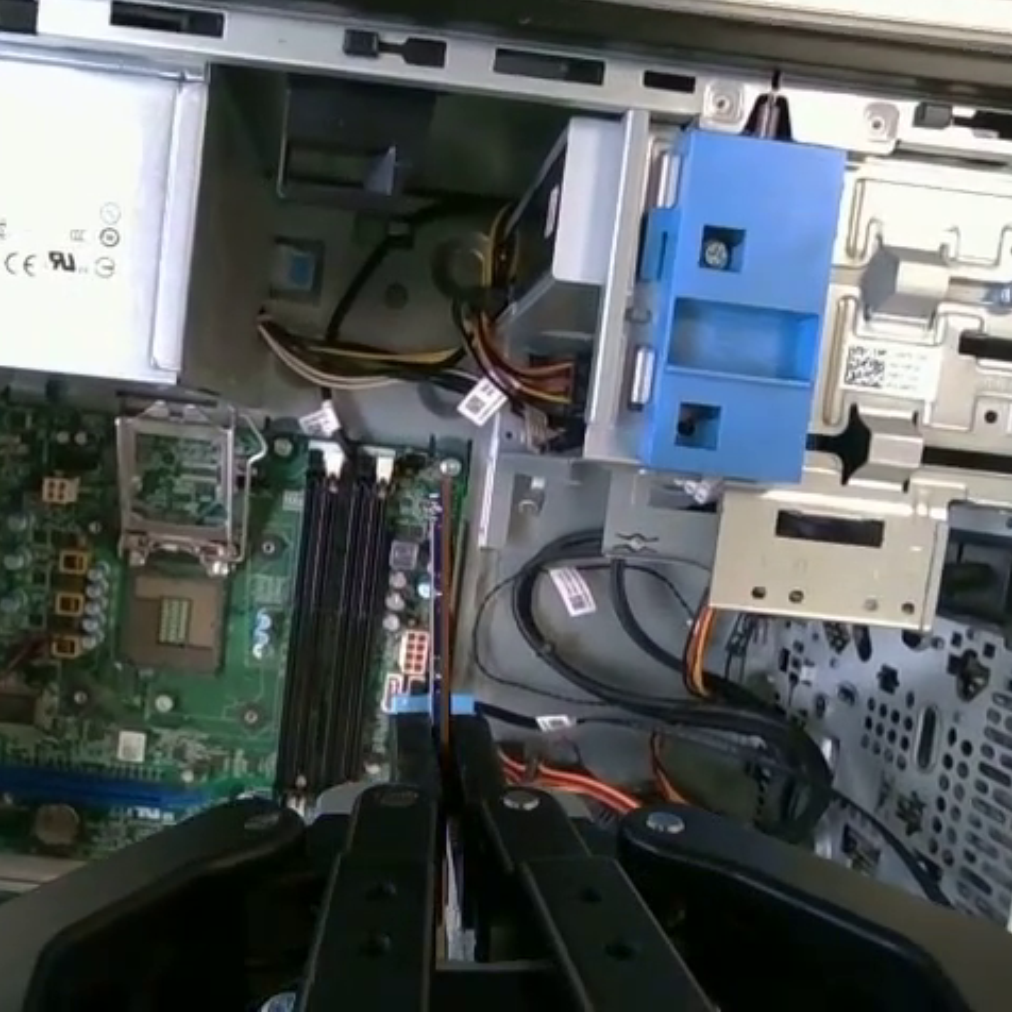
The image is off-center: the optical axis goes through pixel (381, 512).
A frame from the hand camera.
What is the position of the blue bracket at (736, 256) in centimeters, measured from the camera along the axes x right, y down, z forward?
(8.7, -6.3, 20.5)
